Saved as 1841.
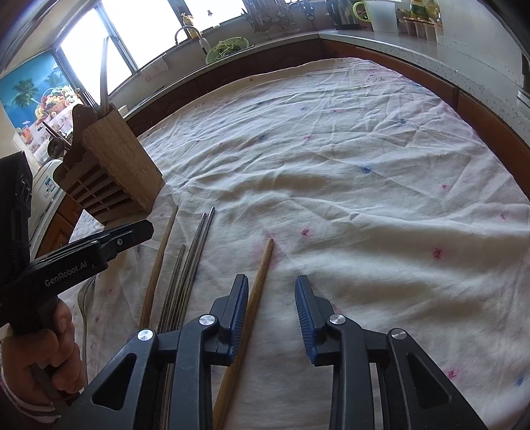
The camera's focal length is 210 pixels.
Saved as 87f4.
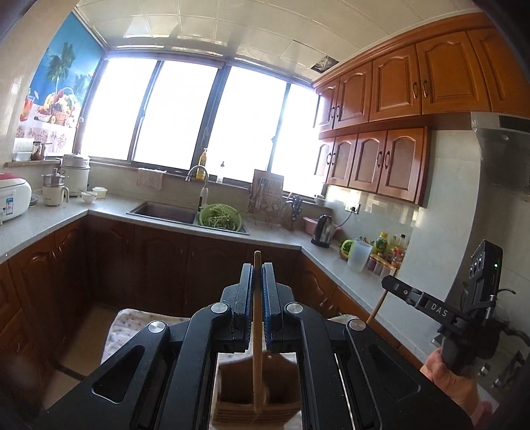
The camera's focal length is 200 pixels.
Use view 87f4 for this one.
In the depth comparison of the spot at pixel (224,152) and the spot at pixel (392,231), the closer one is the spot at pixel (392,231).
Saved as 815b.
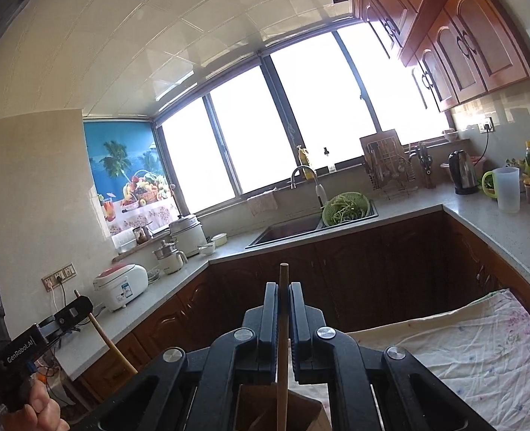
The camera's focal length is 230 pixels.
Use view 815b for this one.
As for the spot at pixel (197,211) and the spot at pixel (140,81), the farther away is the spot at pixel (197,211).
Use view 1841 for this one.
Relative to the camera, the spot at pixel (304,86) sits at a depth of 32.2 cm.
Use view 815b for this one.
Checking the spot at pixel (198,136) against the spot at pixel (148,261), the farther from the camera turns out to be the spot at pixel (198,136).
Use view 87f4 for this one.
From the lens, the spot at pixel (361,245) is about 103.8 cm away.
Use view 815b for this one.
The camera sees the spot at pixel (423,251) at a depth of 96.9 cm.
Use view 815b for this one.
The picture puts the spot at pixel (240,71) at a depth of 178.4 cm.
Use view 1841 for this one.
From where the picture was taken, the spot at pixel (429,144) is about 15.1 cm away.
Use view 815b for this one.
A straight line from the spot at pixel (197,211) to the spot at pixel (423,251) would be 199.4 cm long.
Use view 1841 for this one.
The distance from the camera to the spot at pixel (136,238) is 15.6 cm.
